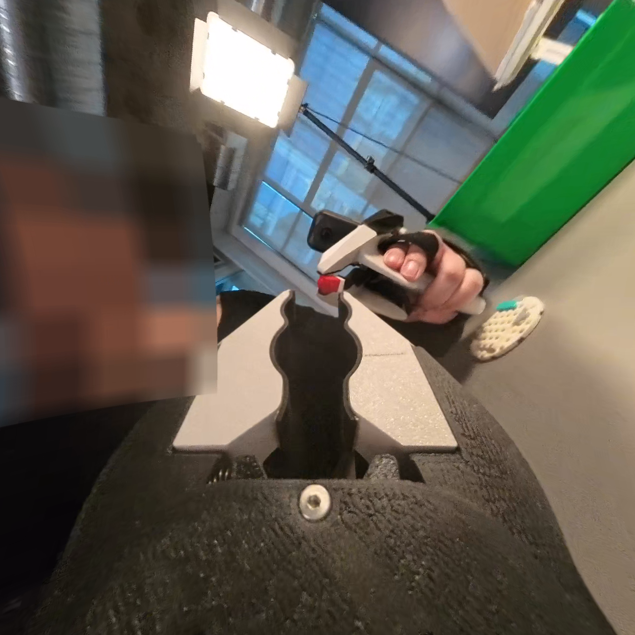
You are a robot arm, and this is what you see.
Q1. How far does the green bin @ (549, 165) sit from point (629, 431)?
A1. Best guess: 0.258 m.

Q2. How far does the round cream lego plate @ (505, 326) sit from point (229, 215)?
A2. Best guess: 4.021 m.

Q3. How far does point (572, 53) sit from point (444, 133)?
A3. Best guess: 2.740 m.

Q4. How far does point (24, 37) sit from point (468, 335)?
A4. Best guess: 2.110 m.

